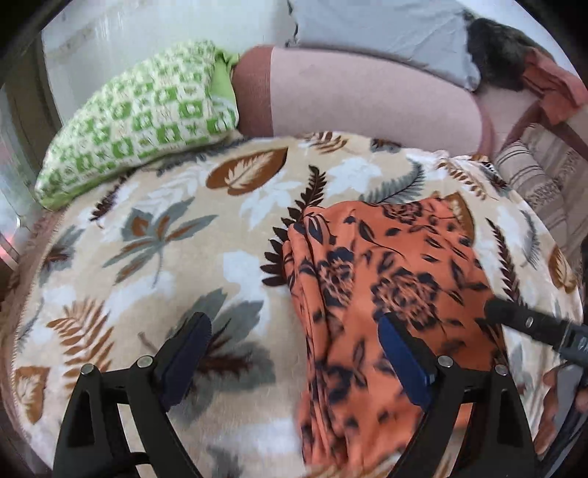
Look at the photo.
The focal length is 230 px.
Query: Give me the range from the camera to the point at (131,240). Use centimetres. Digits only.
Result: 27.2
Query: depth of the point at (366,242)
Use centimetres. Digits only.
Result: 22.4
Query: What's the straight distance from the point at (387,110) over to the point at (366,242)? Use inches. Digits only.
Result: 16.4
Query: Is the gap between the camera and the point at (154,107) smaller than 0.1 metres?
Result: no
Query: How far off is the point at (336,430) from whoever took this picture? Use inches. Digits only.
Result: 4.8
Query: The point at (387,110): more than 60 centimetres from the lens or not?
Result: no
